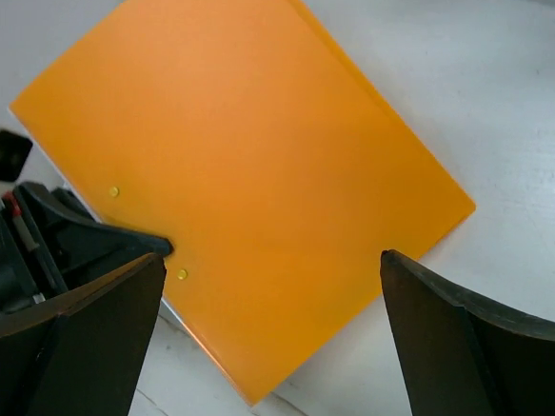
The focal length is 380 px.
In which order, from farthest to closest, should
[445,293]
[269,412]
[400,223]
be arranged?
[269,412], [400,223], [445,293]

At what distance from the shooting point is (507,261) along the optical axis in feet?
0.919

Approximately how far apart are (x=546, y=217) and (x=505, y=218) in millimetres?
27

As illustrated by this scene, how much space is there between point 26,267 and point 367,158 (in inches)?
10.38

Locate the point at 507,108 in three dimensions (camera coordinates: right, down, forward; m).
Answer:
(0.189, -0.081, 0.303)

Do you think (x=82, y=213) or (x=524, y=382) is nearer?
(x=524, y=382)

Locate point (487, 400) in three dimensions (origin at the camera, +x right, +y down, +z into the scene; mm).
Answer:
(40, 37, 70)

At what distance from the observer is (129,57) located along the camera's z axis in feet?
0.985

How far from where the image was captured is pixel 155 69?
299 mm

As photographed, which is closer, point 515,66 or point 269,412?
point 515,66

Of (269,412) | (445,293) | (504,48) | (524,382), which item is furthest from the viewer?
(269,412)

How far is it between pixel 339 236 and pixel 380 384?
0.447 feet

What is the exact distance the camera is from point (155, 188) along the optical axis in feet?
0.984

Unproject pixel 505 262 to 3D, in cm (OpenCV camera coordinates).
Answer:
(17.4, 4.1, 28.1)

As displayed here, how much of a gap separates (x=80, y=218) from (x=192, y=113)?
11.9 cm

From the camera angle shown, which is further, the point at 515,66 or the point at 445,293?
the point at 515,66

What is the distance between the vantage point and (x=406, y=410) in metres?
0.297

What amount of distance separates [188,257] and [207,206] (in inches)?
1.70

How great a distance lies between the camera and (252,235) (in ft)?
0.957

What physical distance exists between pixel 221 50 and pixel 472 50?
0.221m

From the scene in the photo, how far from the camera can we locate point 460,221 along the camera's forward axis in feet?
0.901

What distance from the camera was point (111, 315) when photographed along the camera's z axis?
0.344ft

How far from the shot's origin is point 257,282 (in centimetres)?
29.0
